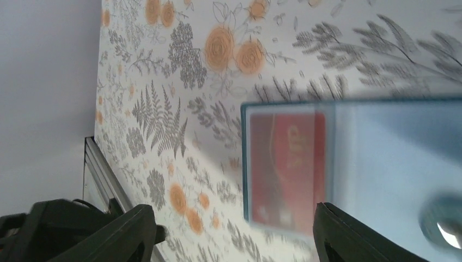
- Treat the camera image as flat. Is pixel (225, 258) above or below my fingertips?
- In the camera image, pixel (225, 258) is below the fingertips.
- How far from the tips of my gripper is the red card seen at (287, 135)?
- Looks like 0.084 meters.
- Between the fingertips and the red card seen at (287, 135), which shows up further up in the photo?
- The red card seen at (287, 135) is further up in the photo.
